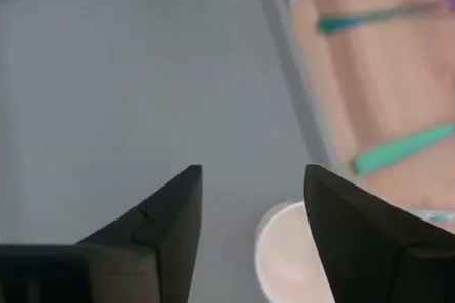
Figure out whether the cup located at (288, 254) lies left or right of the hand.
Right.
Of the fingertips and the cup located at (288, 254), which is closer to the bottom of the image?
The cup located at (288, 254).
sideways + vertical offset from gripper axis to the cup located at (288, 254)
Right by 5.6 cm / down by 19.0 cm.
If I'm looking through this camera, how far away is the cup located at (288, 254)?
~33.6 cm.
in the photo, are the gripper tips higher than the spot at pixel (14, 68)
No.
